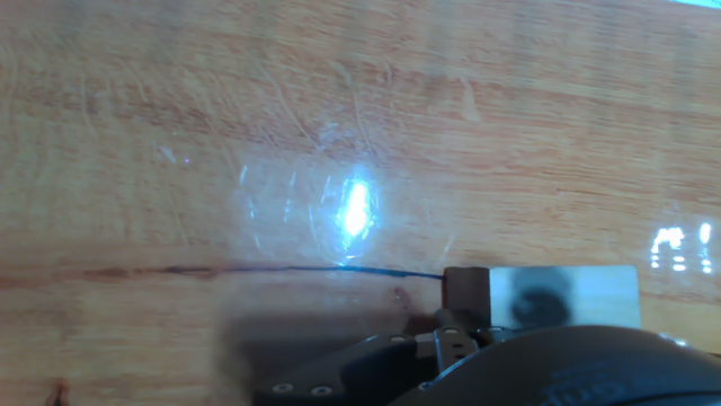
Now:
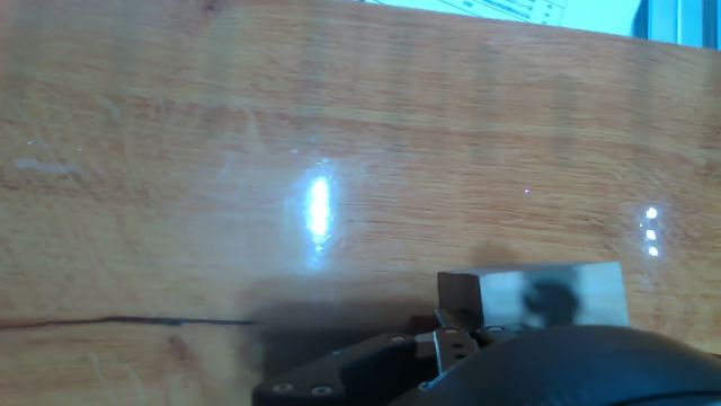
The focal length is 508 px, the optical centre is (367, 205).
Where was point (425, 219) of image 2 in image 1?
[628, 192]
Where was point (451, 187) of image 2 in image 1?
[652, 163]
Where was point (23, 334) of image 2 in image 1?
[265, 277]
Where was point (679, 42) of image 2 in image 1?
out of view
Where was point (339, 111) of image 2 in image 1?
[548, 84]
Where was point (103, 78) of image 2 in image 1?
[336, 44]
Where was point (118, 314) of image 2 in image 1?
[350, 263]
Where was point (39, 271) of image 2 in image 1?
[281, 219]
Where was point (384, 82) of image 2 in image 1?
[590, 59]
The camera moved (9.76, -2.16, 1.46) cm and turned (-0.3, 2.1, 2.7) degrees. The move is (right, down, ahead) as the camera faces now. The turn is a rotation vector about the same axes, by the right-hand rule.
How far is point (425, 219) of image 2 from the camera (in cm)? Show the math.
In image 1: (628, 192)
Lens distortion: small
Corrected for the turn = (628, 192) rotated by (0.3, -2.1, -2.7) degrees = (604, 178)
Shift in x = 604 − 425 = 179 px
Pixels from centre = 604 − 367 = 237 px
Depth = (focal length × move right − pixels from centre × move ahead) ÷ shift = (508 × 9.76 − 237 × 1.46) ÷ 179 = (4958.08 − 346.02) ÷ 179 = 4612.06 ÷ 179 = 25.8 cm
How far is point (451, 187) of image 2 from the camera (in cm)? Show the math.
In image 1: (652, 163)
Lens distortion: small
Corrected for the turn = (652, 163) rotated by (0.3, -2.1, -2.7) degrees = (626, 148)
Shift in x = 626 − 451 = 175 px
Pixels from centre = 626 − 367 = 259 px
Depth = (focal length × move right − pixels from centre × move ahead) ÷ shift = (508 × 9.76 − 259 × 1.46) ÷ 175 = (4958.08 − 378.14) ÷ 175 = 4579.94 ÷ 175 = 26.2 cm
